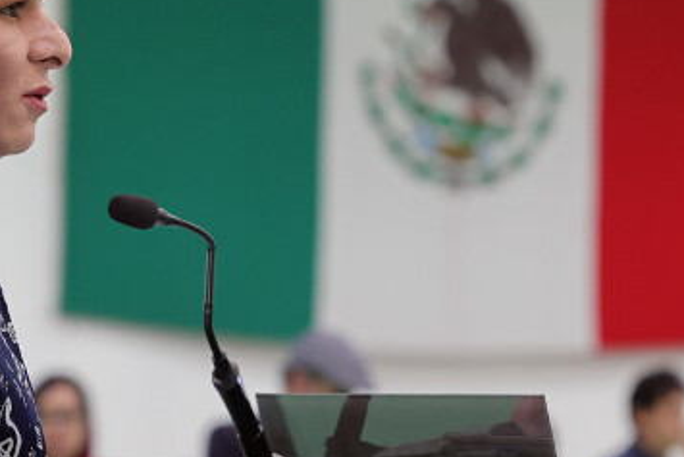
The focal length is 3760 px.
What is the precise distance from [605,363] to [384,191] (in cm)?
133

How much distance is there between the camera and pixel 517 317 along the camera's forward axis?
15.7 metres

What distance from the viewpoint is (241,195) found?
14.2m

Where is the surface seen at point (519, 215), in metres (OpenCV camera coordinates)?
(0.74, -0.06, 15.74)

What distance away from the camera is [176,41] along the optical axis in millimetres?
14042

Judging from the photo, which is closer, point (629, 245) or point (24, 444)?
point (24, 444)

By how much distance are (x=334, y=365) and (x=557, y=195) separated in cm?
652

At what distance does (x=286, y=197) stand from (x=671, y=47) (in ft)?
6.92

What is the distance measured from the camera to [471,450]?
134 inches

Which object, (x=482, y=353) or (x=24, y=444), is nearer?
(x=24, y=444)

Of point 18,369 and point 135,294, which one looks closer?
point 18,369

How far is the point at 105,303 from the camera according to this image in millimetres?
13756

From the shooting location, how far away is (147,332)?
46.5 ft

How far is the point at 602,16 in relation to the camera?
1581 cm

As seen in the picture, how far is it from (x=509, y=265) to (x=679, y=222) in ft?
2.42

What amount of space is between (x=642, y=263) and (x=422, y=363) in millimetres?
1008

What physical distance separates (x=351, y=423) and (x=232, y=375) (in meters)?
0.14

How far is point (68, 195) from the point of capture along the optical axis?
13517mm

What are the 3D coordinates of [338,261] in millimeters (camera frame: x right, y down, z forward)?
(-15, 131, 15044)

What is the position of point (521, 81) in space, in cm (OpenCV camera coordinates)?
(75, -62, 1588)

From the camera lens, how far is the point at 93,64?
537 inches
